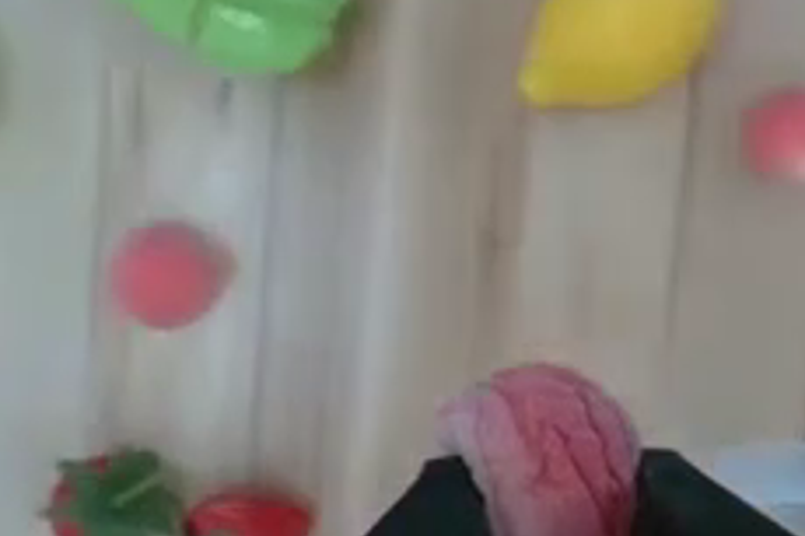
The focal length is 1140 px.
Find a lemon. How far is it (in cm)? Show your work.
Pixel: (631, 5)
Opposite edges: (540, 17), (715, 17)
Apparent span = 715 - 540 = 175 px
True span: about 4.5 cm
Depth = focal length * true span / apparent span = 1140 * 4.5 / 175 = 29.3 cm
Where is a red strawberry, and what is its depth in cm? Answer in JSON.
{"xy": [250, 523], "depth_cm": 32.7}
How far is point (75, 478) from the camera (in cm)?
32.7
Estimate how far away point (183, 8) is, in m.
0.306
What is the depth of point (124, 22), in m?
0.342
